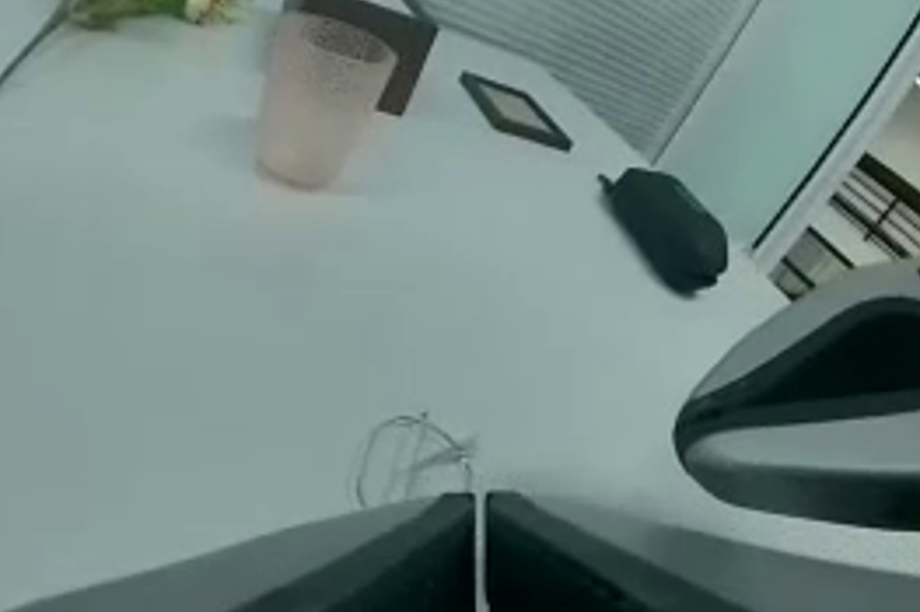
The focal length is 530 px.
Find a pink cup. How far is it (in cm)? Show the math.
Position in the image: (327, 68)
Edges: (268, 83), (365, 122)
Span in the image = sqrt((365 - 268)**2 + (122 - 83)**2) = 105 px
True span ~ 6.2 cm
Depth = focal length * true span / span in the image = 530 * 6.2 / 105 = 31.3 cm
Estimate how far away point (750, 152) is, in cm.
163.6
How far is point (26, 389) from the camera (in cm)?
15.5
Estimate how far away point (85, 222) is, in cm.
23.0
